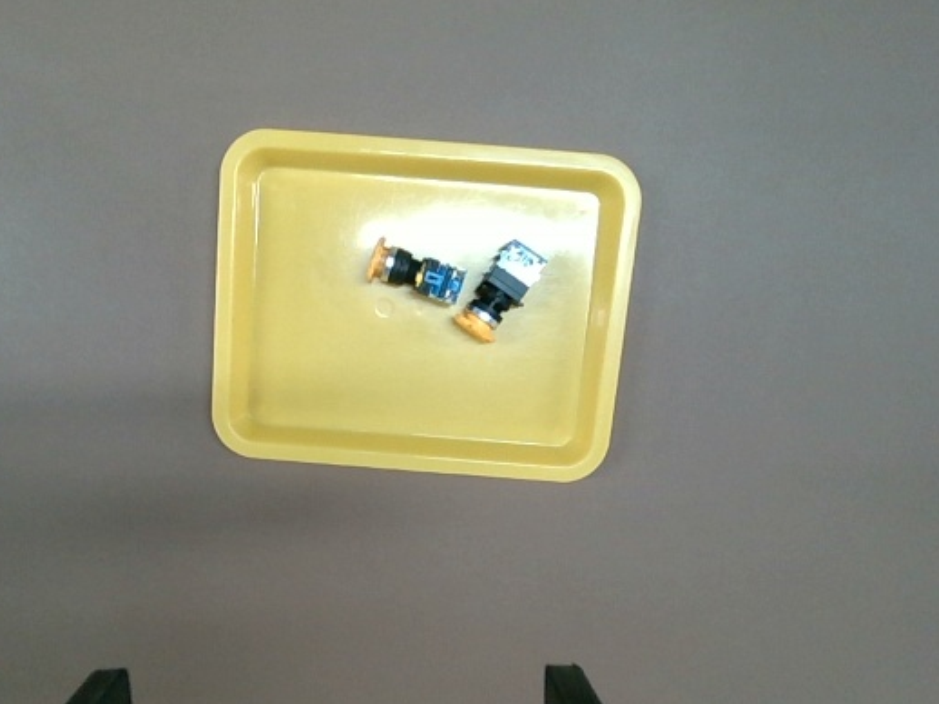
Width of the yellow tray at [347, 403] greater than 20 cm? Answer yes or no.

yes

